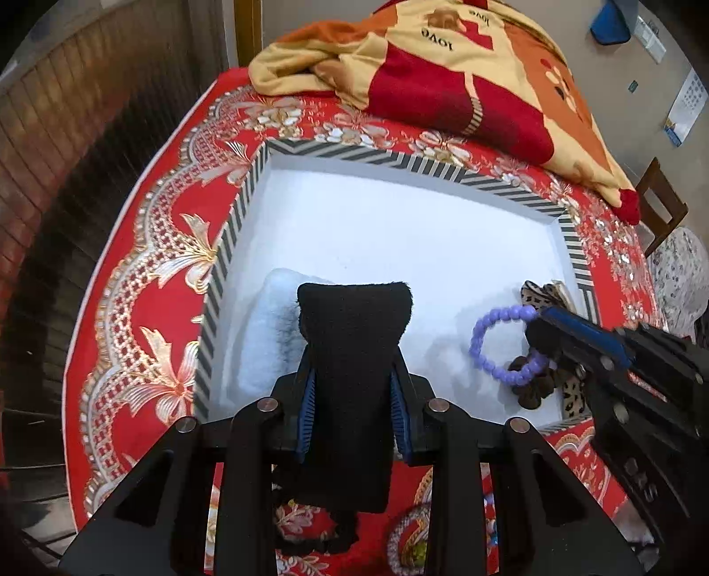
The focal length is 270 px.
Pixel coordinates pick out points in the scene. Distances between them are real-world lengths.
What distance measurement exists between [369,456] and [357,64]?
0.382 meters

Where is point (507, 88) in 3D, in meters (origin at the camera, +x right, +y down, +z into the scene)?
(0.229, -0.295, 0.269)

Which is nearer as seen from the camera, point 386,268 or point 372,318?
point 372,318

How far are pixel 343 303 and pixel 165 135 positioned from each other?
48.1 cm

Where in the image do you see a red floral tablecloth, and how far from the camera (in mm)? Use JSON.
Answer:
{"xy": [146, 283], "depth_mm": 175}

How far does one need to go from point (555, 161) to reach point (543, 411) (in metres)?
0.344

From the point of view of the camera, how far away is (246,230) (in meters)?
0.189

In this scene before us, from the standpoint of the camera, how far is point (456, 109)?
259mm

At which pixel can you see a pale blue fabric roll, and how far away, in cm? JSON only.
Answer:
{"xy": [266, 336], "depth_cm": 13.4}

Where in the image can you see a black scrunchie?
(310,536)

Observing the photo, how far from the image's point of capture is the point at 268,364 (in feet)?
0.425

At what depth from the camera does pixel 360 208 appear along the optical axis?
0.731 ft

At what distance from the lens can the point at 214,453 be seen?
0.064 meters

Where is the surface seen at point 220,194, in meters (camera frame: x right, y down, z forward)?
(-0.116, -0.085, 0.214)

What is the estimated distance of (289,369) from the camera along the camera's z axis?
0.437 ft

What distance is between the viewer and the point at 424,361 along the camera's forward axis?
0.182 meters

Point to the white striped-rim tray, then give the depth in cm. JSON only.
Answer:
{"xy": [398, 164], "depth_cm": 22.0}

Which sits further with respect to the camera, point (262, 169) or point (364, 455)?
point (262, 169)

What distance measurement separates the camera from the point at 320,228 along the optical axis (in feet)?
0.690

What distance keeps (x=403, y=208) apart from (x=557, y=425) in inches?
9.50

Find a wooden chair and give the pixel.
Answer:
[660,204]

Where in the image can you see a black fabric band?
(352, 336)

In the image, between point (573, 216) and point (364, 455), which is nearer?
point (364, 455)
